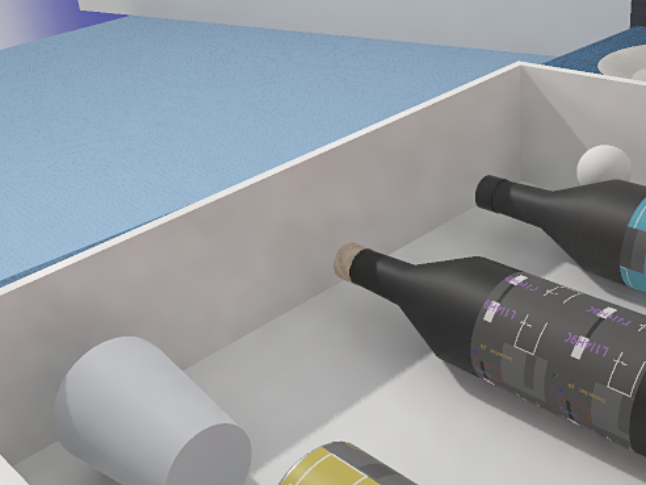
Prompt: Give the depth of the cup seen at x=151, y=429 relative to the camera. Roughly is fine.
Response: 19 in

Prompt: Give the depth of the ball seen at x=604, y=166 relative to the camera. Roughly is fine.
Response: 28 in

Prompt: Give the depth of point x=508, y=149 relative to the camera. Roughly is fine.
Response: 34 in

